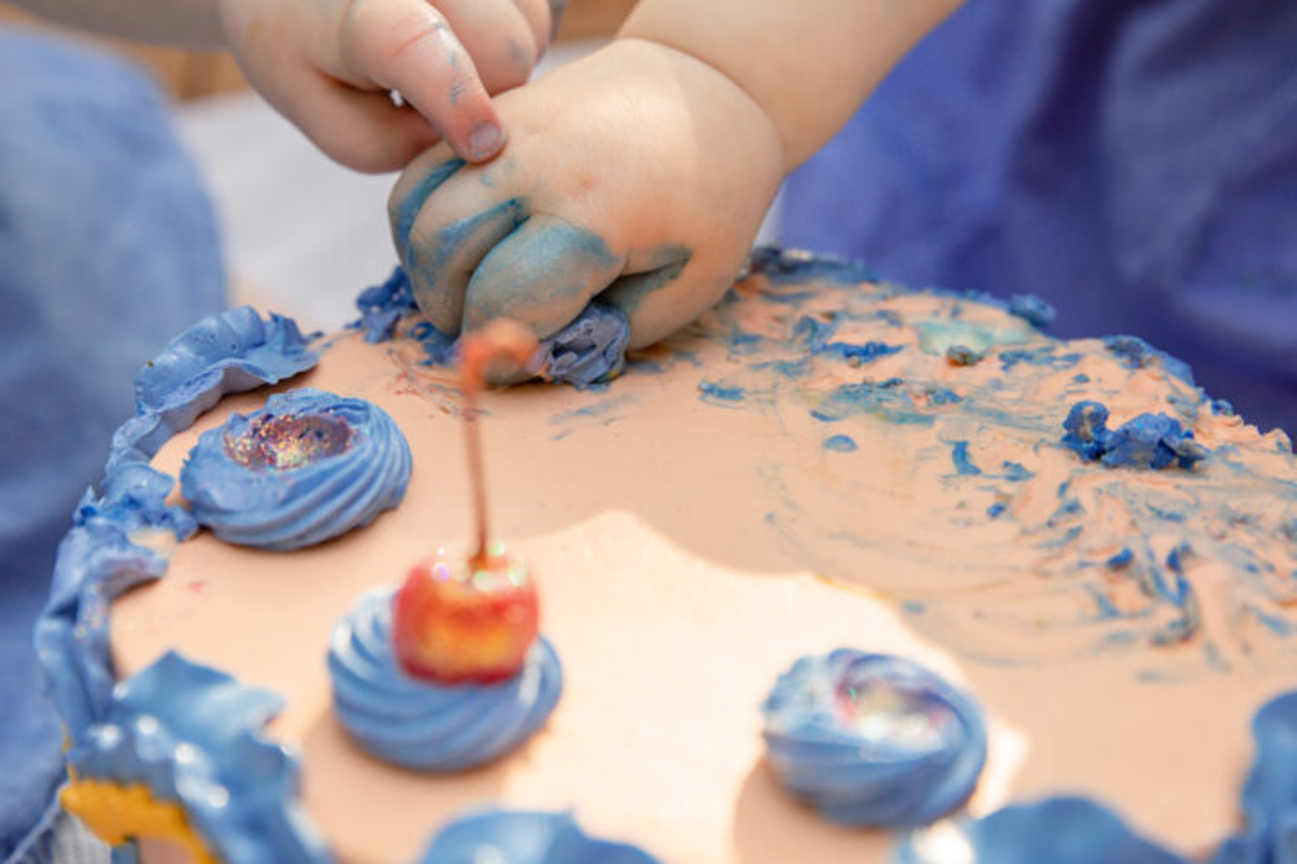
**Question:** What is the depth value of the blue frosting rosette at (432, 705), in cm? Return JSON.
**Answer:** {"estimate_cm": 31.3}

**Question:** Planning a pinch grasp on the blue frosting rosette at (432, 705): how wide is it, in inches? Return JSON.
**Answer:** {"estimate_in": 1.2}

